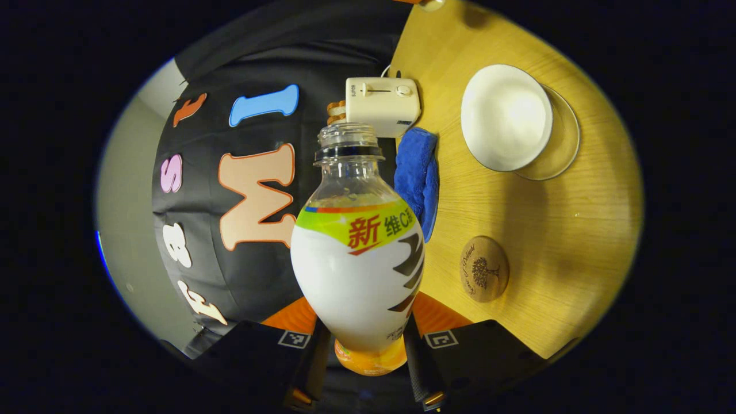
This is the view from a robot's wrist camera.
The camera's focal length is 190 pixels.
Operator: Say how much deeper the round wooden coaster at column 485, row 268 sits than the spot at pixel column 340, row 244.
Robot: Approximately 142 millimeters
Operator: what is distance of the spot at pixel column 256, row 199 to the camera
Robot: Approximately 547 millimeters
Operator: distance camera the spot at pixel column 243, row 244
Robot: Approximately 557 millimeters
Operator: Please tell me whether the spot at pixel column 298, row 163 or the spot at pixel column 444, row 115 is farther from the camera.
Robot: The spot at pixel column 298, row 163
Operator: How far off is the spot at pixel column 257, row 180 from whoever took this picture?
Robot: Approximately 545 millimeters
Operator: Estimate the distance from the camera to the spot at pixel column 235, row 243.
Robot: Approximately 549 millimeters
